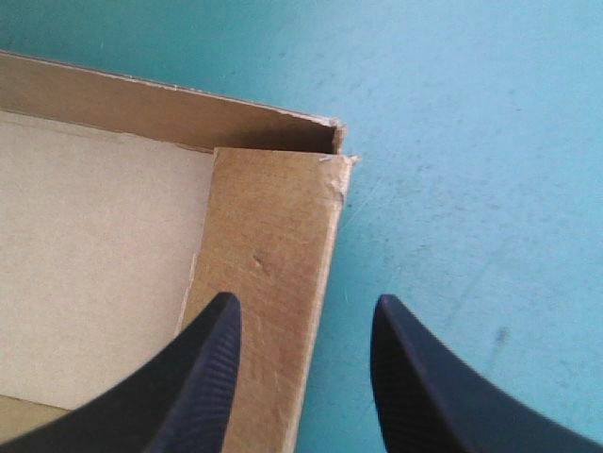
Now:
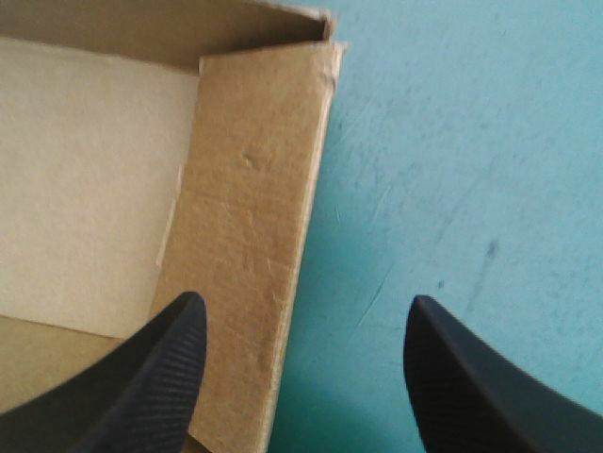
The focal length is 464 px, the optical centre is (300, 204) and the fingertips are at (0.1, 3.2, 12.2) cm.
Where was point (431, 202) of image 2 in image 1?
[440, 285]
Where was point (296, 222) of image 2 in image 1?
[303, 338]
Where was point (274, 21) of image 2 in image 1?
[284, 122]
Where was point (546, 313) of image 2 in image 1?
[554, 403]
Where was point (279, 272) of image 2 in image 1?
[286, 388]
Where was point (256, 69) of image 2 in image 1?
[267, 170]
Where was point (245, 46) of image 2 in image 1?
[257, 142]
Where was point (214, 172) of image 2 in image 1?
[225, 267]
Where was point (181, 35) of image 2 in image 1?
[194, 124]
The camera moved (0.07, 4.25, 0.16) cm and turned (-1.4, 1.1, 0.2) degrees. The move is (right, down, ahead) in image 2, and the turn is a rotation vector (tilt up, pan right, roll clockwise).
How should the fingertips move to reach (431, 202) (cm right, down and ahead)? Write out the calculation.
Match in image 1: (440, 285)
Lens distortion: small
Without the rotation = (440, 285) rotated by (1.4, -1.1, -0.2) degrees = (430, 272)
Disparity in y = 272 - 202 = 70 px
Pixels from centre = 272 - 204 = 68 px
Depth = (focal length · move down - pixels from centre · move ahead) / disparity = (464 · 4.25 - 68 · 0.16) / 70 = (1972 - 10.88) / 70 = 1961.12 / 70 = 28.0 cm
Right of the camera = (x - centre x) · depth / focal length = (431 - 300) · 28.0 / 464 = 7.9 cm
Down from the camera = (y - centre y) · depth / focal length = (202 - 204) · 28.0 / 464 = -0.1 cm
From the fingertips = (right, down, depth) - fingertips = (7.9, -0.1, 28.0) - (0.1, 3.2, 12.2) = (7.8, -3.3, 15.8) cm
If I closed now, would that point be between the fingertips? no
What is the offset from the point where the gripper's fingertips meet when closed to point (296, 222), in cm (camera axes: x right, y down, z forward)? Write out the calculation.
Match in image 1: (303, 338)
Lens distortion: small
Without the rotation = (303, 338) rotated by (1.4, -1.1, -0.2) degrees = (295, 326)
Disparity in y = 326 - 222 = 104 px
Pixels from centre = 326 - 204 = 122 px
Depth = (focal length · move down - pixels from centre · move ahead) / disparity = (464 · 4.25 - 122 · 0.16) / 104 = (1972 - 19.52) / 104 = 1952.48 / 104 = 18.8 cm
Right of the camera = (x - centre x) · depth / focal length = (296 - 300) · 18.8 / 464 = -0.2 cm
Down from the camera = (y - centre y) · depth / focal length = (222 - 204) · 18.8 / 464 = 0.7 cm
From the fingertips = (right, down, depth) - fingertips = (-0.2, 0.7, 18.8) - (0.1, 3.2, 12.2) = (-0.3, -2.5, 6.6) cm
If I closed now, would that point be between the fingertips? no
